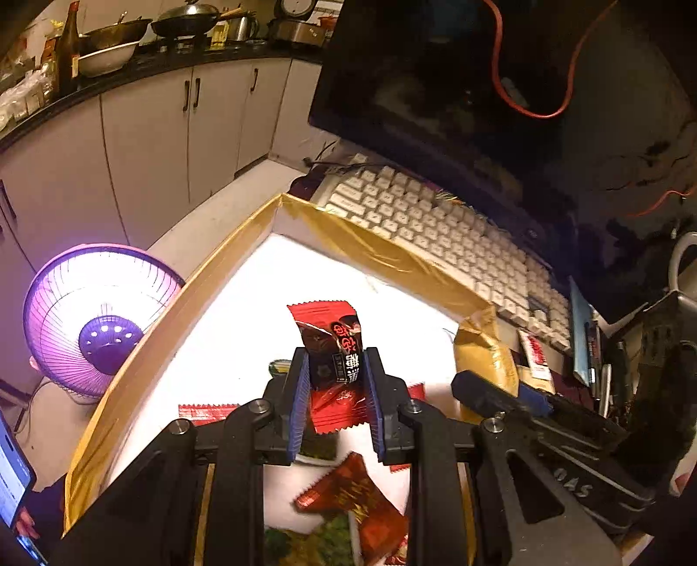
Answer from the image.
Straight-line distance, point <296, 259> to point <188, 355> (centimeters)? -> Approximately 12.3 centimeters
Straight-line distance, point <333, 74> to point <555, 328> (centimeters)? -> Approximately 45.1 centimeters
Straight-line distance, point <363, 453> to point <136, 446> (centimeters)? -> Approximately 14.8 centimeters
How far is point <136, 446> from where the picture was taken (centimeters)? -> Approximately 10.7 centimeters
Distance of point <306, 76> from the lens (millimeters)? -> Approximately 1143 millimeters
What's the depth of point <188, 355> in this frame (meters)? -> Approximately 0.155 meters
